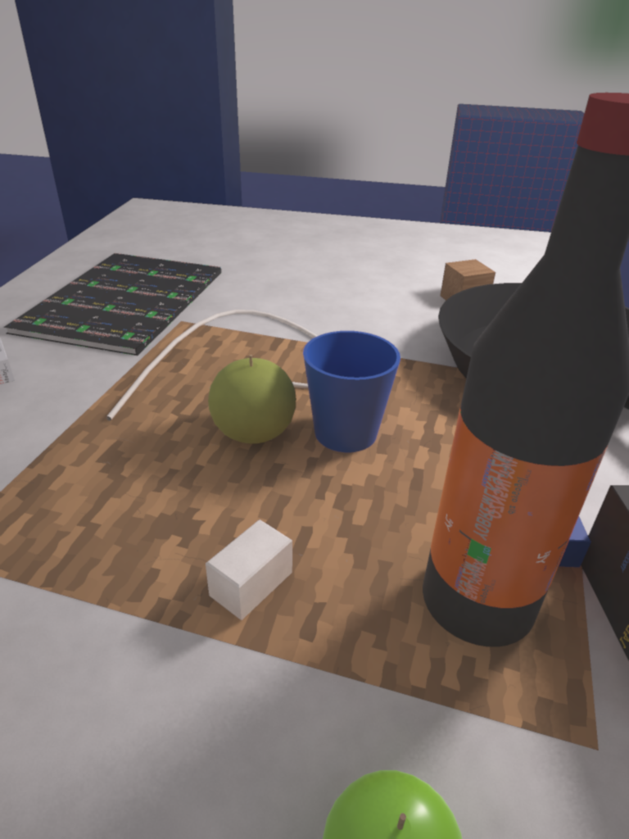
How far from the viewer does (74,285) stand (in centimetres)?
76.9

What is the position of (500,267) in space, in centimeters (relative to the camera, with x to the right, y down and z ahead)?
(27.8, -22.7, 88.4)

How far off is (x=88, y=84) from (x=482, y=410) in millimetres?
1510

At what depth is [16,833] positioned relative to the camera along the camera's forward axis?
284 mm

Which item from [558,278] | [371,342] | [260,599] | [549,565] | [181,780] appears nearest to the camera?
[558,278]

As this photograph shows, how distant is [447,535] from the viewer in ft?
1.140

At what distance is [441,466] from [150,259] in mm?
554

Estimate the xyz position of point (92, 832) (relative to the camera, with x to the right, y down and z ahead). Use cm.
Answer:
(-10.8, 19.9, 28.6)

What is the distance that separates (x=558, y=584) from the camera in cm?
41.2

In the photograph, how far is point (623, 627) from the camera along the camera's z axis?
0.371m

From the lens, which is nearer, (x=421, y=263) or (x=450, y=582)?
(x=450, y=582)

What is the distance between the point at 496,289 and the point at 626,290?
108.46 inches

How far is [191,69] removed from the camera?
4.438ft

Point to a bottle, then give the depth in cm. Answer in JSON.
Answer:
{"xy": [538, 405], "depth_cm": 26.6}

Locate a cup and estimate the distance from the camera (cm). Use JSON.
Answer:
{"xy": [346, 398], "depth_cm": 47.8}

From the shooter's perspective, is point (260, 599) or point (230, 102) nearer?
point (260, 599)

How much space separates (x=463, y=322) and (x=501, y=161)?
3.528 ft

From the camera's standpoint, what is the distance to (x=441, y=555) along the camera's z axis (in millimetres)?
360

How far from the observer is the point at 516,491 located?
0.296m
